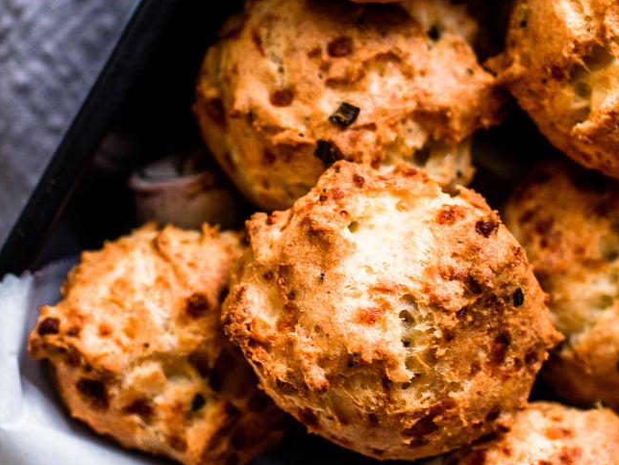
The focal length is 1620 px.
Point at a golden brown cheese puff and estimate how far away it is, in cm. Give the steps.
Location: (388, 314)
Endpoints: (246, 259), (536, 368)
Size in the image = sqrt((536 - 246)^2 + (368 - 259)^2) = 310 px
Actual size: about 5.0 cm
Depth = focal length * actual size / size in the image = 1620 * 5.0 / 310 = 26.1 cm
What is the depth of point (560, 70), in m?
0.28
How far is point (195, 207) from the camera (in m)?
0.30
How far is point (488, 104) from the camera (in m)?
0.29
